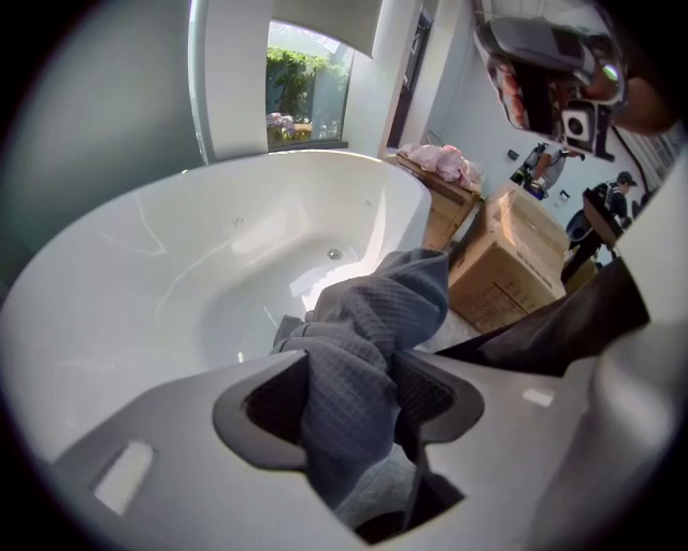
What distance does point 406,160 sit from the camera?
2.274 ft

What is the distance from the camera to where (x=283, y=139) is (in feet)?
2.85

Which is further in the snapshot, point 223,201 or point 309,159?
point 309,159

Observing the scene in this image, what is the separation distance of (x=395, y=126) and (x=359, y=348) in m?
2.18

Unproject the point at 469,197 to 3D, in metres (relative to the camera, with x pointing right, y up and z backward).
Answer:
(0.521, 0.323, -0.561)

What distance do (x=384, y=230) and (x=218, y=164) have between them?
0.62 m

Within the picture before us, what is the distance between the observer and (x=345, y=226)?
0.77 metres

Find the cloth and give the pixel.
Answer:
[371, 323]

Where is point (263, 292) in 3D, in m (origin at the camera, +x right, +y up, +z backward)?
(-0.332, -0.077, -0.596)

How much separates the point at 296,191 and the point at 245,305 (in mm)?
515

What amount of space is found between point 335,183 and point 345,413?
779mm

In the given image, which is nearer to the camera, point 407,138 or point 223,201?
point 223,201

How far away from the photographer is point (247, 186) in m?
0.49

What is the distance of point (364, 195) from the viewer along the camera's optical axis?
67.4 centimetres

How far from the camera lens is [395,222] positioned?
55.4 centimetres

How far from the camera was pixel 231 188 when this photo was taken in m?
0.45

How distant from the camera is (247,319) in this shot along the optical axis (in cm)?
52.4
